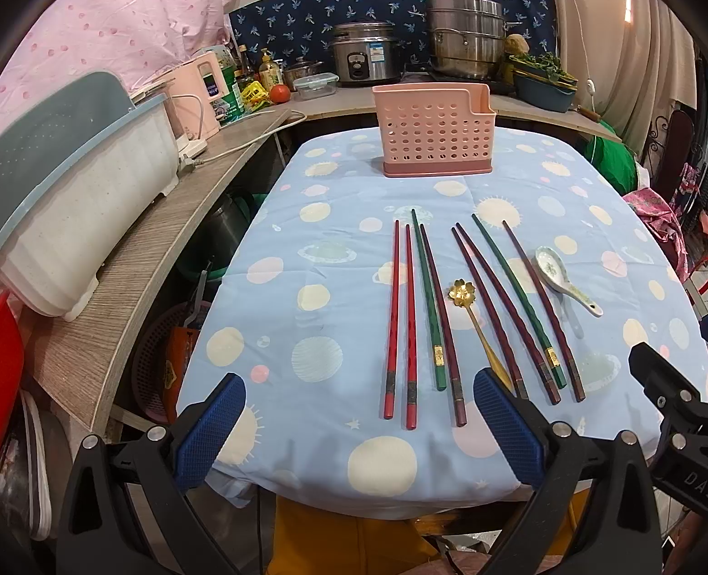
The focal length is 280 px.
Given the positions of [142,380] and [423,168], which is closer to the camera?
[423,168]

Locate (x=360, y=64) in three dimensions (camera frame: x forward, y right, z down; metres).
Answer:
(0.726, 0.018, -0.754)

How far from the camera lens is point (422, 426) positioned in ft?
0.635

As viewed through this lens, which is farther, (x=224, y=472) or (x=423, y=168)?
(x=423, y=168)

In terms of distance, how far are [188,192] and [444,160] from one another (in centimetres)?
41.9

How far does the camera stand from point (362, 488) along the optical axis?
17.1 cm

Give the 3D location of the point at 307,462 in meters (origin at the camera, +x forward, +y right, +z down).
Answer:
(0.187, -0.037, 0.138)

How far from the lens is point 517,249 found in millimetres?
287

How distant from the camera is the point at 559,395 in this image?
0.577ft

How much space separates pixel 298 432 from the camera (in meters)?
0.204

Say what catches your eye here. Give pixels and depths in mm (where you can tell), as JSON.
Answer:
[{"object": "pink appliance", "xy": [199, 98]}, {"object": "pink perforated utensil holder", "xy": [435, 129], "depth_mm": 353}, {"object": "wooden counter", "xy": [143, 250], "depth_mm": 301}, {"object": "white ceramic spoon", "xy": [563, 279], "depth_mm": 244}, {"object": "gold flower spoon", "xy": [475, 323], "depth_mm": 242}, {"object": "dish rack", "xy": [70, 200]}]

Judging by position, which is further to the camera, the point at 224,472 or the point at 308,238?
the point at 308,238

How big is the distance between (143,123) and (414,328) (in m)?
0.481

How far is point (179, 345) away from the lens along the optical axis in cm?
40.4

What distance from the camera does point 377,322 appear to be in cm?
26.0

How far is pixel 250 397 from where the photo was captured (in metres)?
0.229

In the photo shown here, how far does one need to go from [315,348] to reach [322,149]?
458 millimetres

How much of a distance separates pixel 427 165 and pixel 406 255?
0.626 feet
